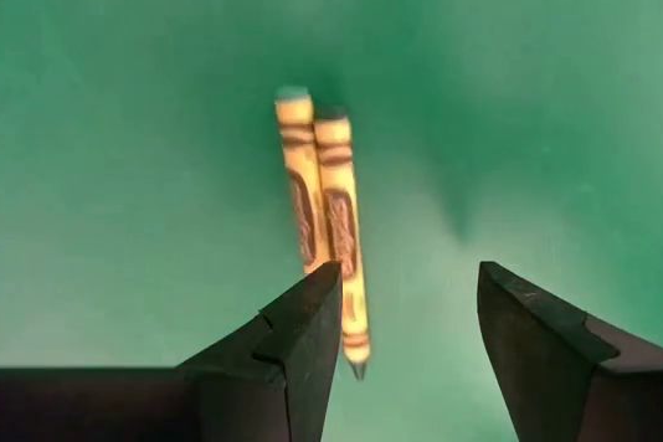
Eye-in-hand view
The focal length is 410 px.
What two moves in the plane normal to the approach direction would put the TCP in line with the yellow-green paper-wrapped crayon seen at (292, 101)?
A: 3.1 cm to the right, then 4.7 cm down
B: 3.1 cm to the left, then 4.7 cm down
C: 3.1 cm to the right, then 4.7 cm up
D: 3.1 cm to the left, then 4.7 cm up
Answer:
D
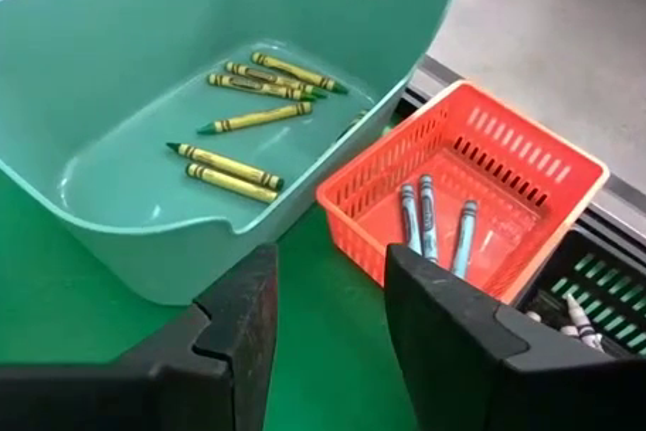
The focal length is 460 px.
What two moves in the plane normal to the approach direction would put the TCP in line with the teal bin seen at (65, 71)?
A: 15.9 cm to the right, then 2.3 cm down
B: 15.9 cm to the left, then 2.3 cm up
C: 15.9 cm to the left, then 2.3 cm down
D: 15.9 cm to the right, then 2.3 cm up
Answer:
B
